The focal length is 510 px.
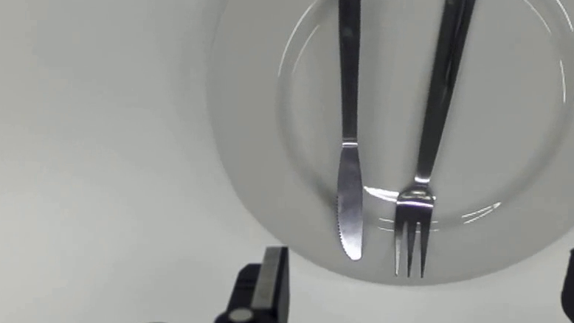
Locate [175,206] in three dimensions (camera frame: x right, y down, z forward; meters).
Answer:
(-0.080, 0.033, 0.372)

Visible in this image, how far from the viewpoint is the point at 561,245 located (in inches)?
13.88

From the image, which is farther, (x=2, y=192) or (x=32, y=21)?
(x=2, y=192)

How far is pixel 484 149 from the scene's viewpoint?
0.320m

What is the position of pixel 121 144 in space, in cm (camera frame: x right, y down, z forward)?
(-11.1, -1.1, 35.3)

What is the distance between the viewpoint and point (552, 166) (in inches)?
12.36

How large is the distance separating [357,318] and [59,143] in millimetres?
259

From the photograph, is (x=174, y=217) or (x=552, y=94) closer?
(x=552, y=94)

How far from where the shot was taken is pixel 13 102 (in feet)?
1.138

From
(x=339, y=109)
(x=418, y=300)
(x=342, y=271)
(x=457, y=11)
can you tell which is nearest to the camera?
(x=457, y=11)

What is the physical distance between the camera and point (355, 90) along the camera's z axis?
29.8 cm

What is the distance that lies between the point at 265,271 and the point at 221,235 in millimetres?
246

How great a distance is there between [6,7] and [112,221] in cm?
15.4

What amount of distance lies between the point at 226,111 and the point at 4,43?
144 millimetres

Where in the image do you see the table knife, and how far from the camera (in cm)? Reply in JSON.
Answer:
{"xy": [350, 85], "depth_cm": 29.6}

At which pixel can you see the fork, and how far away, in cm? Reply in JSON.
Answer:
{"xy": [443, 85], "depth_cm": 30.0}

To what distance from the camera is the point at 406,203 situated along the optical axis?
336 mm

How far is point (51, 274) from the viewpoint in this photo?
0.415 metres

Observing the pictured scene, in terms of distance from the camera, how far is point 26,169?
14.57 inches
